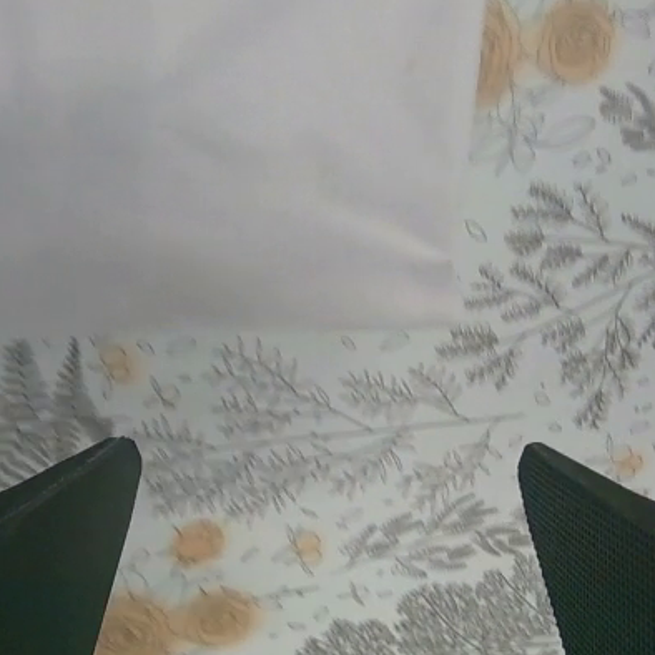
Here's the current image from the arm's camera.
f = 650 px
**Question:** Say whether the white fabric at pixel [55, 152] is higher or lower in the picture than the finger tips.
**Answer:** Higher

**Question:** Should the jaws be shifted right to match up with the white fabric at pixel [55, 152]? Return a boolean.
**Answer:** False

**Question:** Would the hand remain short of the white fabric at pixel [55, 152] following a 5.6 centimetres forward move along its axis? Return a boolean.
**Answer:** True

